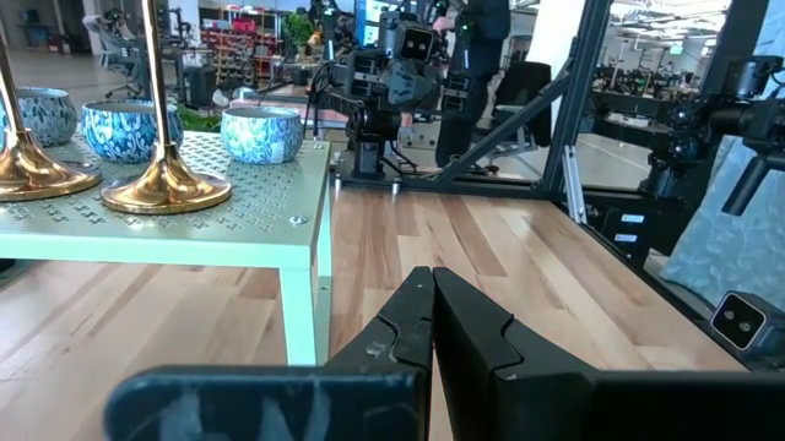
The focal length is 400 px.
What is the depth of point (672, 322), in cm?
42.7
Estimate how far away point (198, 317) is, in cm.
35.9
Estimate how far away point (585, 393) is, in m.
0.035
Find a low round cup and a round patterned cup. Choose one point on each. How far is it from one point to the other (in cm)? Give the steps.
Low round cup: at (47, 109), depth ≈ 28.4 cm
Round patterned cup: at (260, 129), depth ≈ 28.6 cm
Offset across the image ≈ 15.5 cm
Depth offset = 28.6 - 28.4 = 0.2 cm
Total distance = √(offset across the image² + depth offset²) = √(15.5² + 0.2²) = 15.5 cm
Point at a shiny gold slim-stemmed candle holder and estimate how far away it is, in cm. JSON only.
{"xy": [173, 190], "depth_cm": 20.5}
